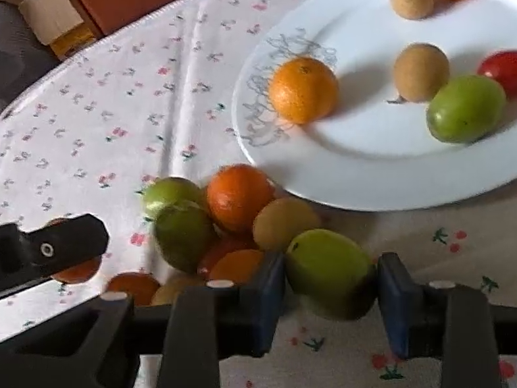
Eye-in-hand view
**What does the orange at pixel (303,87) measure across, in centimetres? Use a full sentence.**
In reality, the orange at pixel (303,87) is 3.5 cm wide.

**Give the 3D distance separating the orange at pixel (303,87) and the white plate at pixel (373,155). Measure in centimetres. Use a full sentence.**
A string stretched from the orange at pixel (303,87) to the white plate at pixel (373,155) would measure 4.8 cm.

